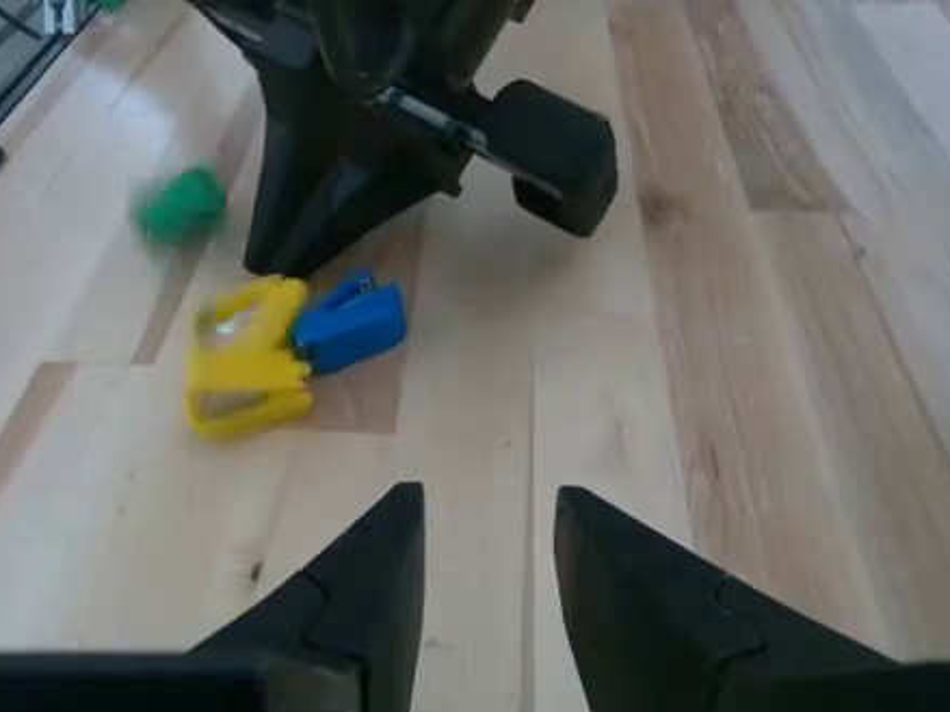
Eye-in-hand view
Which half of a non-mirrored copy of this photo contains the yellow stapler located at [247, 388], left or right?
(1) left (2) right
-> 1
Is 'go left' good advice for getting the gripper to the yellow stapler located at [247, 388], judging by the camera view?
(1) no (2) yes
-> 2
